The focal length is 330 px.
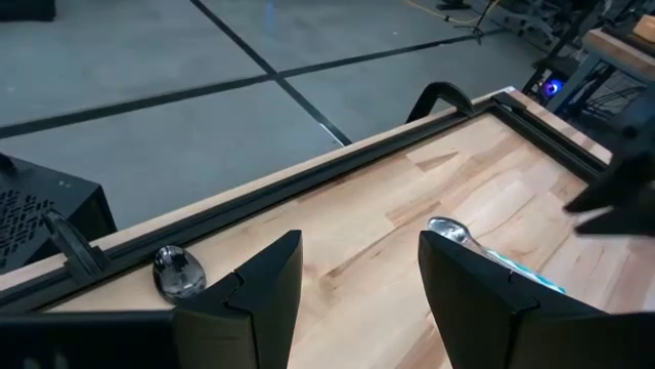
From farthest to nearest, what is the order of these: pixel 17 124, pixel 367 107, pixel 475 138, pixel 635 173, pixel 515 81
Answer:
1. pixel 515 81
2. pixel 367 107
3. pixel 17 124
4. pixel 475 138
5. pixel 635 173

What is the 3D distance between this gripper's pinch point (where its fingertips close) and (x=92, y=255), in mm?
248

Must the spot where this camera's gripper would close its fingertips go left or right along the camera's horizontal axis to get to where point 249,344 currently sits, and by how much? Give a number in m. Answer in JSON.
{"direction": "left", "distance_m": 0.024}

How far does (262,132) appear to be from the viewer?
1.728m

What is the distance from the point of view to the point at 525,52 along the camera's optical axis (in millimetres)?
3761

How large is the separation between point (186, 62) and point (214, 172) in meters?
0.916

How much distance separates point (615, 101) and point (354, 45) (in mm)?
2062

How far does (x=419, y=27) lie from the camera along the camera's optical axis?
11.124 feet

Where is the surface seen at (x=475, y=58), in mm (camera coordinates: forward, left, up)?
(3208, -1406, 1253)

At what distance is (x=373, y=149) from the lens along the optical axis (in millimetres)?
472

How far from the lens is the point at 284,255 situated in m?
0.085

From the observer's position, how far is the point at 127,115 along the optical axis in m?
1.566

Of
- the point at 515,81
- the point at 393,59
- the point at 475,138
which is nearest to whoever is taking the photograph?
the point at 475,138

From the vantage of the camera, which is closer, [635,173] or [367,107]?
[635,173]

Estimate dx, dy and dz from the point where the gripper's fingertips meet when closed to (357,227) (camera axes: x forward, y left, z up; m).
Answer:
(0.277, -0.021, -0.027)

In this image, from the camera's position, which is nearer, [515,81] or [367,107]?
[367,107]

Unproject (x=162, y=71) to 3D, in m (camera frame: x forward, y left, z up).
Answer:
(1.852, 0.949, 0.655)

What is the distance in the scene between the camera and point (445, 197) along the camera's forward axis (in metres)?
0.464

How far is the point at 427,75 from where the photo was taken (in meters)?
2.694

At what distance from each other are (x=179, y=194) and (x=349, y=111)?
114.1 centimetres

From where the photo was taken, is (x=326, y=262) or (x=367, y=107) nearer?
(x=326, y=262)

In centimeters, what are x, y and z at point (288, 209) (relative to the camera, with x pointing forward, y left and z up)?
(37.6, 4.8, -2.5)

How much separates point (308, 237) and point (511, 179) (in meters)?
0.368

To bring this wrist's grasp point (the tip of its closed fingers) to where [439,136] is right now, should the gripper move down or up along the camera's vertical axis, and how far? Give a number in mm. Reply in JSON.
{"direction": "up", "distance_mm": 105}

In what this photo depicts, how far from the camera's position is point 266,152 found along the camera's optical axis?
1639mm

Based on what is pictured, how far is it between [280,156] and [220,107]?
1.505 ft

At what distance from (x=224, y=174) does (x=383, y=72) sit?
1604 mm
